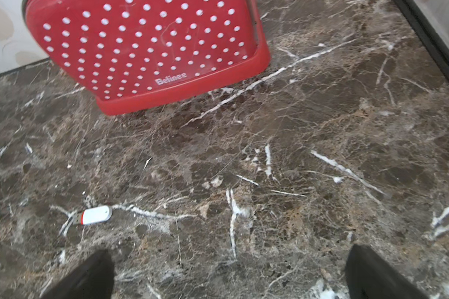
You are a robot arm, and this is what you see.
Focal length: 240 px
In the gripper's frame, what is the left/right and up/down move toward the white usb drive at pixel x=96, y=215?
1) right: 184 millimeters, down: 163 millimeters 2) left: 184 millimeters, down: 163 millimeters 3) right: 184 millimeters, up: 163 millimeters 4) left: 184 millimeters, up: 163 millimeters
2
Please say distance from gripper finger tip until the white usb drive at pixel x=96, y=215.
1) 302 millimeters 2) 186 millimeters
1
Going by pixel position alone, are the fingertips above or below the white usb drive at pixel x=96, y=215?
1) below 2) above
1
